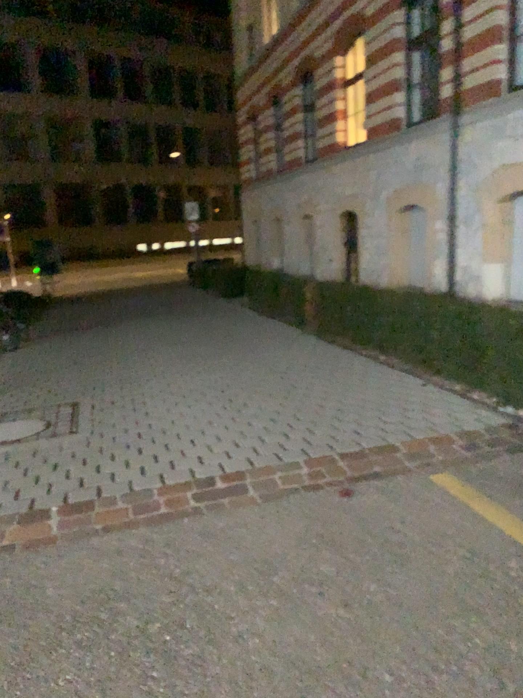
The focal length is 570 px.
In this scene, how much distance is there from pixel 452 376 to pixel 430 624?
3.06m

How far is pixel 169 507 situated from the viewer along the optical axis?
3383 millimetres

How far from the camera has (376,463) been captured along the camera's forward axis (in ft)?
12.2

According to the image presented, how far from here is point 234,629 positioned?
226 centimetres

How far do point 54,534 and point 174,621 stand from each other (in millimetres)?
1143

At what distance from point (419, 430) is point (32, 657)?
114 inches

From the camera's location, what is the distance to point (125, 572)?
274cm

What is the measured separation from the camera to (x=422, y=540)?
2807 millimetres

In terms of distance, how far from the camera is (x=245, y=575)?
262 centimetres

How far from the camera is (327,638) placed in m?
2.18

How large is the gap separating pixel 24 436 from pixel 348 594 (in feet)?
10.8

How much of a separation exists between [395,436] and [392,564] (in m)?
1.57

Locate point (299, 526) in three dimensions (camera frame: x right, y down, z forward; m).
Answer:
(0.21, 0.98, 3.04)

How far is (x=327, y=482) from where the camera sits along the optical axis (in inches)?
139

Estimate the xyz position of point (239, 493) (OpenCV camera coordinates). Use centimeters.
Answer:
(-13, 93, 350)

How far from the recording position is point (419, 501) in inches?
126

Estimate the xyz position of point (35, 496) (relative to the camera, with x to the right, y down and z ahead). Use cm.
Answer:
(-144, 99, 364)
